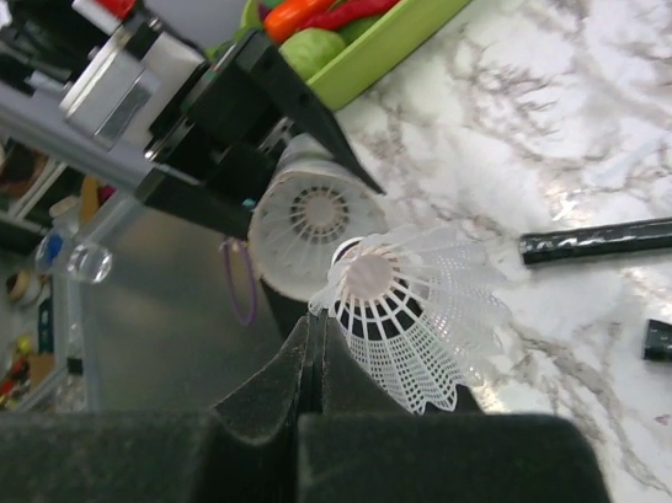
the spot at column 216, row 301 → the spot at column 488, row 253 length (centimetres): 36.9
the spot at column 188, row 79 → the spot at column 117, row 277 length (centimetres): 65.7
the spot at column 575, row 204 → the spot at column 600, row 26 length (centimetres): 18.7
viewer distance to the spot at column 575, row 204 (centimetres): 41.6
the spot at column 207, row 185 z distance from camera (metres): 0.311
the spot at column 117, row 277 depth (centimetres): 83.2
